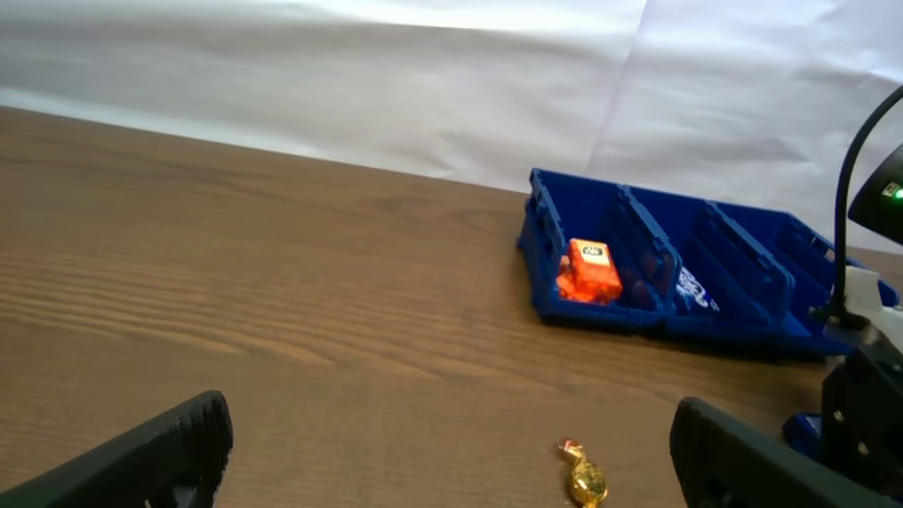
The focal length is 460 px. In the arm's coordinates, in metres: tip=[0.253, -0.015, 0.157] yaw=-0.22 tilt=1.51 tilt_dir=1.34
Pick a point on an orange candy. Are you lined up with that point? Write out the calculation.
Orange candy: pixel (593, 268)
Spot straight below the gripper: below the image
Offset right in the image ≈ 0.137 m
Offset up in the image ≈ 0.277 m
Image right, in the arm's axes = (cos(yaw), sin(yaw)) = (cos(-0.22), sin(-0.22)) = (0.976, -0.218)
Image up, in the arm's axes = (-sin(yaw), cos(yaw)) = (0.218, 0.976)
Move = offset right * image right + offset up * image up = 0.137 * (0.976, -0.218) + 0.277 * (0.218, 0.976) = (0.194, 0.240) m
Goal = tip + move = (0.253, -0.015) + (0.194, 0.240) = (0.447, 0.225) m
Length of the move = sqrt(0.194^2 + 0.240^2) = 0.309 m
Lined up (within 0.02 m)? 0.309 >= 0.02, so no
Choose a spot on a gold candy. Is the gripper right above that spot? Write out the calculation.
Gold candy: pixel (586, 477)
Spot straight below the gripper: below the image
Offset right in the image ≈ 0.107 m
Offset up in the image ≈ 0.101 m
Image right, in the arm's axes = (cos(yaw), sin(yaw)) = (cos(-0.22), sin(-0.22)) = (0.976, -0.218)
Image up, in the arm's axes = (-sin(yaw), cos(yaw)) = (0.218, 0.976)
Move = offset right * image right + offset up * image up = 0.107 * (0.976, -0.218) + 0.101 * (0.218, 0.976) = (0.126, 0.075) m
Goal = tip + move = (0.253, -0.015) + (0.126, 0.075) = (0.379, 0.060) m
Length of the move = sqrt(0.126^2 + 0.075^2) = 0.147 m
Lined up (within 0.02 m)? 0.147 >= 0.02, so no
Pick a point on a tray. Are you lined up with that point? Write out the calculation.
Tray: pixel (734, 302)
Spot straight below the gripper: below the image
Offset right in the image ≈ 0.280 m
Offset up in the image ≈ 0.290 m
Image right, in the arm's axes = (cos(yaw), sin(yaw)) = (cos(-0.22), sin(-0.22)) = (0.976, -0.218)
Image up, in the arm's axes = (-sin(yaw), cos(yaw)) = (0.218, 0.976)
Move = offset right * image right + offset up * image up = 0.280 * (0.976, -0.218) + 0.290 * (0.218, 0.976) = (0.337, 0.222) m
Goal = tip + move = (0.253, -0.015) + (0.337, 0.222) = (0.590, 0.207) m
Length of the move = sqrt(0.337^2 + 0.222^2) = 0.404 m
Lined up (within 0.02 m)? 0.404 >= 0.02, so no
